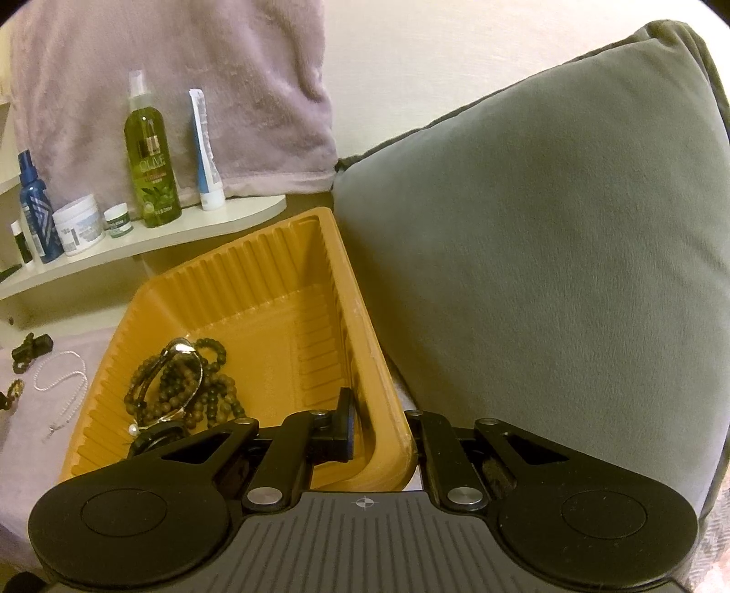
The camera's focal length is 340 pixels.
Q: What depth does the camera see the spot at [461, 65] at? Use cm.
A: roughly 35.1 centimetres
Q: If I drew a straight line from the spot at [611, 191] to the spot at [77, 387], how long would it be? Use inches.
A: roughly 17.6 inches
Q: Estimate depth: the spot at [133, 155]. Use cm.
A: roughly 26.6 centimetres
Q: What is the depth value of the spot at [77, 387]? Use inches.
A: roughly 9.8 inches
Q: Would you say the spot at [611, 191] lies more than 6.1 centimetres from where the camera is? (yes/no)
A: yes
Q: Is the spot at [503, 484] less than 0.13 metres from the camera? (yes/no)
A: yes
